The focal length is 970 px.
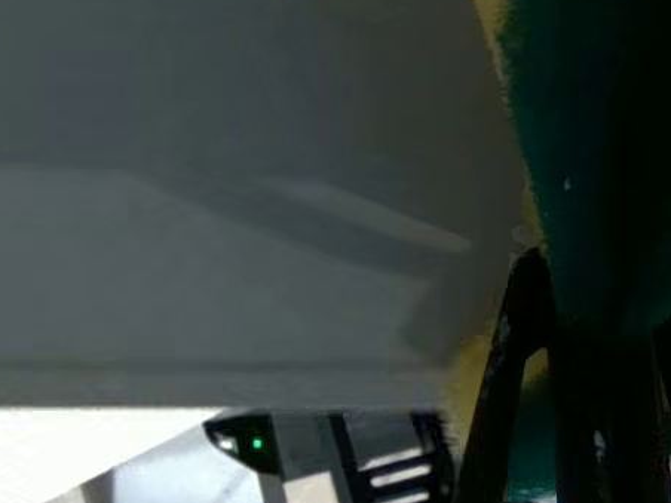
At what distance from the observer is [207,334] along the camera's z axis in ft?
0.918

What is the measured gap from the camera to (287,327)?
0.908ft

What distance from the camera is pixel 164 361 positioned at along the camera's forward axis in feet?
0.928

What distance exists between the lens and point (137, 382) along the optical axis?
0.937ft

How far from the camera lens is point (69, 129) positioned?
0.253 meters
